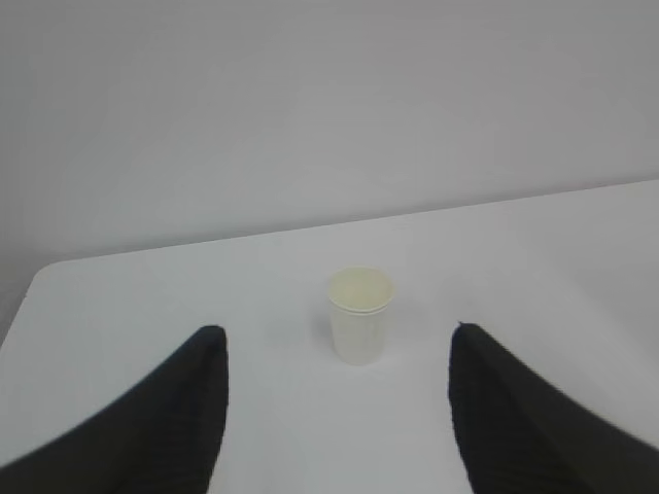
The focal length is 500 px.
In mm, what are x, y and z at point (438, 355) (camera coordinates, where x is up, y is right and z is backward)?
(-135, 117, -546)

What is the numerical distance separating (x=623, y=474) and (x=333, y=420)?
44.9 centimetres

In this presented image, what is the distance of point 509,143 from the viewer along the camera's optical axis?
764mm

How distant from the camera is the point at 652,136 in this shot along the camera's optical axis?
31.77 inches

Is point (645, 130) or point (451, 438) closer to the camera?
point (451, 438)

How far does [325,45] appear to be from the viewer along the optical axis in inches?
24.60

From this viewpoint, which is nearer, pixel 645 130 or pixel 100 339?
pixel 100 339

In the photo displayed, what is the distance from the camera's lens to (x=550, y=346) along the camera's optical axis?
55.1 centimetres

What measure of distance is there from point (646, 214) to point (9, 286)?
943mm

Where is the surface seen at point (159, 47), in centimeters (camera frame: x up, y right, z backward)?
(21.1, -19.8, -59.1)

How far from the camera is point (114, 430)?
75mm

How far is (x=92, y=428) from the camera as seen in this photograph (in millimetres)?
76

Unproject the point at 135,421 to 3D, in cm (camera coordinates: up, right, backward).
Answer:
(-2.9, -2.9, -7.7)

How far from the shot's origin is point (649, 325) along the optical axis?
1.875 ft

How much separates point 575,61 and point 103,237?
704 millimetres

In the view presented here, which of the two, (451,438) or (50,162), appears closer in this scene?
(451,438)

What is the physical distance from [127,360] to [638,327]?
22.27 inches

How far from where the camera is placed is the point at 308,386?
518mm

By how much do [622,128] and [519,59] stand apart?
0.763ft

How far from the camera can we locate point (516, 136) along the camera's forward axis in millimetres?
758

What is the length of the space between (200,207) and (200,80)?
7.37 inches
